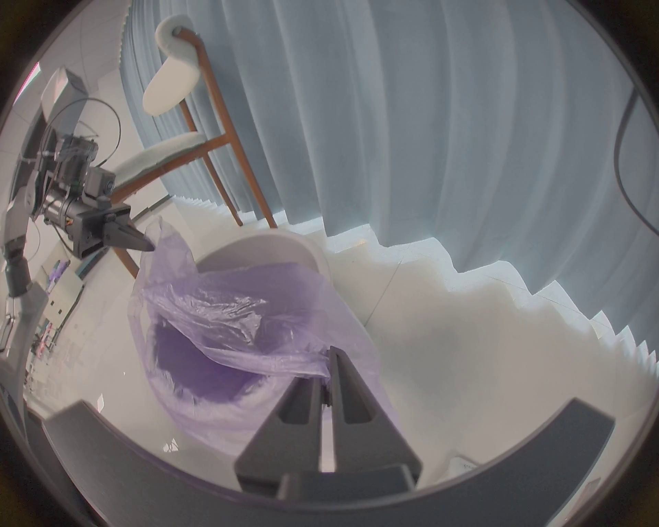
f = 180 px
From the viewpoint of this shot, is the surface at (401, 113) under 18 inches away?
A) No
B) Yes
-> B
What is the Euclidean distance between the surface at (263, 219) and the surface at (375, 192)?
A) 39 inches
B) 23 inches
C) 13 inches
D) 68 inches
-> B
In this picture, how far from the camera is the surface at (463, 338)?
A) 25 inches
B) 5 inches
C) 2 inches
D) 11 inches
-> D
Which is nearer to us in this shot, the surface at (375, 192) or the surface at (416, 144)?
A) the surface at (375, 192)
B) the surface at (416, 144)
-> B
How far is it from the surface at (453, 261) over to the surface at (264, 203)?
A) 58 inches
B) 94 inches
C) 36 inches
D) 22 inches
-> D
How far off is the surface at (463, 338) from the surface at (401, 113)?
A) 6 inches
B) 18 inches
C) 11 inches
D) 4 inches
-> B
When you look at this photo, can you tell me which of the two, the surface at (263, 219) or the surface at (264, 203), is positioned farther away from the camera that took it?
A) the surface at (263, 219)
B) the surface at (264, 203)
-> A
